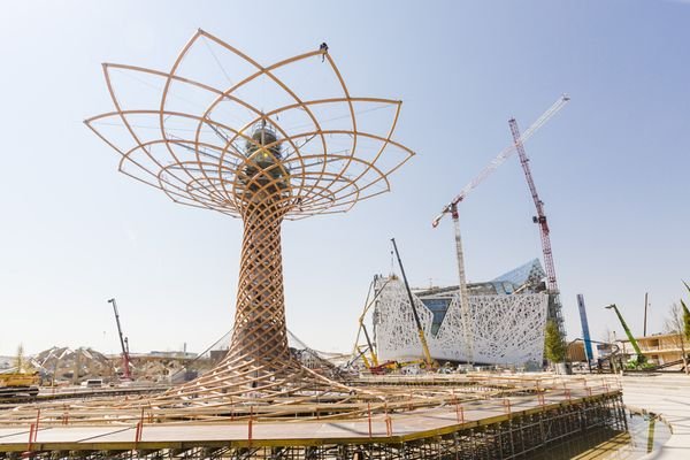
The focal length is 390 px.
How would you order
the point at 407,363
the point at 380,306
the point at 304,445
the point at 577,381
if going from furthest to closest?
the point at 380,306
the point at 407,363
the point at 577,381
the point at 304,445

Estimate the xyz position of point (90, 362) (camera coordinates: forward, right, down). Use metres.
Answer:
(59.97, -38.98, 20.32)

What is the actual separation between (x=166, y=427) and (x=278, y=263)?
343 inches

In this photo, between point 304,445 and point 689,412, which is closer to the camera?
point 304,445

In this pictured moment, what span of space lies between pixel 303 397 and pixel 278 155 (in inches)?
426

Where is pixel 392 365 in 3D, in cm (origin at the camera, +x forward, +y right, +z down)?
(6272, 764, 2162)

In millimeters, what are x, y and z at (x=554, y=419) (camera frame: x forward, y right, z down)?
(15781, 8451, 7618)

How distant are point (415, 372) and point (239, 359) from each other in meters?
40.7

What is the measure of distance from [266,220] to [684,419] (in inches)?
732

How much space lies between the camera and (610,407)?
19891 mm

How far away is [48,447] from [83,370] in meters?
63.9

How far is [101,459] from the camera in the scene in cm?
1080

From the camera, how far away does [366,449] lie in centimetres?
1070

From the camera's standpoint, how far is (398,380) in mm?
37844

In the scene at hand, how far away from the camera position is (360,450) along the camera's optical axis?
9727 mm

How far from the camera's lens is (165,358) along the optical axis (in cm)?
7619

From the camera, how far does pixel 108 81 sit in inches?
435

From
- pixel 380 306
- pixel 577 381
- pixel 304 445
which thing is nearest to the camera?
pixel 304 445

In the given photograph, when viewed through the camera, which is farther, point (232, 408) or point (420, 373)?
point (420, 373)

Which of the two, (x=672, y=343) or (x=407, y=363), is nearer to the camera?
(x=672, y=343)

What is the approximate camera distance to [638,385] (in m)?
28.1

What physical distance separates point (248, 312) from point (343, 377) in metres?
10.8

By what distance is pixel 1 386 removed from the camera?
101 ft
